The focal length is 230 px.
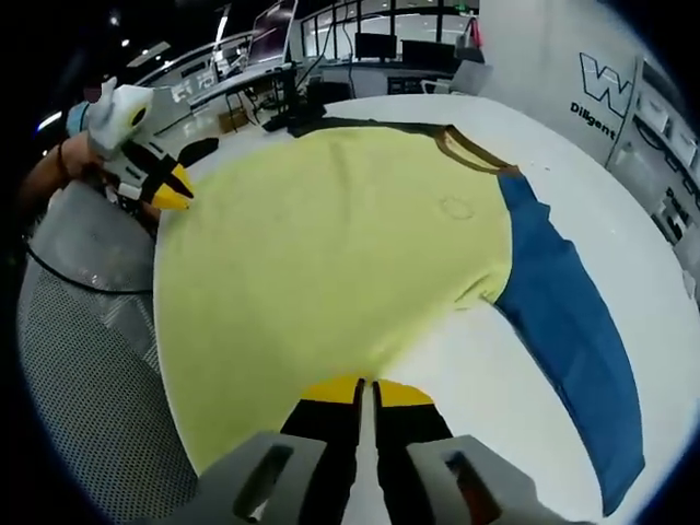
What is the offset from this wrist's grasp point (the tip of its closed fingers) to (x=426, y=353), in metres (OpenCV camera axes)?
(0.026, -0.007, 0.003)

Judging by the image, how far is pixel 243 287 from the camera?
15.7 centimetres

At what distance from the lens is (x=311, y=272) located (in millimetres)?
163

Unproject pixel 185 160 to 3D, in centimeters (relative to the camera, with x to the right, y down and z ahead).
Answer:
(-35.5, -22.7, 31.6)

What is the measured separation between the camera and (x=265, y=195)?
221mm

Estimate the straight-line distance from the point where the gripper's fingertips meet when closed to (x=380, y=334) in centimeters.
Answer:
2.1

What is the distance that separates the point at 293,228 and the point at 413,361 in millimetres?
142

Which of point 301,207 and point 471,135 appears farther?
point 471,135

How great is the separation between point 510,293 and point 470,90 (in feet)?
6.97

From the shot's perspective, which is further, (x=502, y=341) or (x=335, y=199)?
(x=335, y=199)

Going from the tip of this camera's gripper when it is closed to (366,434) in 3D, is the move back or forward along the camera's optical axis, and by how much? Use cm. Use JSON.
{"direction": "back", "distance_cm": 2.4}

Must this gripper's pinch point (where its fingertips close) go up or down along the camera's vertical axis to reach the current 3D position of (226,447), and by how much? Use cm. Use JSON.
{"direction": "down", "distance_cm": 5.1}

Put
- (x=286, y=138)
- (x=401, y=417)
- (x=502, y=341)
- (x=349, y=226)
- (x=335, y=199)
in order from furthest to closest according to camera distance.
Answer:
(x=286, y=138) → (x=335, y=199) → (x=349, y=226) → (x=502, y=341) → (x=401, y=417)

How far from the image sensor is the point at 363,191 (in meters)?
0.21

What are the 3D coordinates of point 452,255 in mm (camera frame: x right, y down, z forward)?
(68, -14, 168)

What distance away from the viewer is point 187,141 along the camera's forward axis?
2593mm

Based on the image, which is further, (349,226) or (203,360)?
(349,226)

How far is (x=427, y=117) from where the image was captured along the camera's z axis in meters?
0.39

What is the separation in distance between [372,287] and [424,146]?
0.24 meters

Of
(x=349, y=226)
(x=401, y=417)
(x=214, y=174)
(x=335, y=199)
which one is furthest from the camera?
(x=214, y=174)

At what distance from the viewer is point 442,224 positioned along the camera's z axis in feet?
0.61

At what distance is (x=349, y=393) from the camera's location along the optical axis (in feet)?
0.29

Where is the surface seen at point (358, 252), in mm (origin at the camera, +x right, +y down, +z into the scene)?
(-4, -16, 173)

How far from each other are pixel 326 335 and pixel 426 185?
0.18 metres

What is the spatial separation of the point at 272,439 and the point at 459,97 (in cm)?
95.0

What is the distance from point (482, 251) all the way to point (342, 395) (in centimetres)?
14.9

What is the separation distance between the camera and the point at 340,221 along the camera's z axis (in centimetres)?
19.2
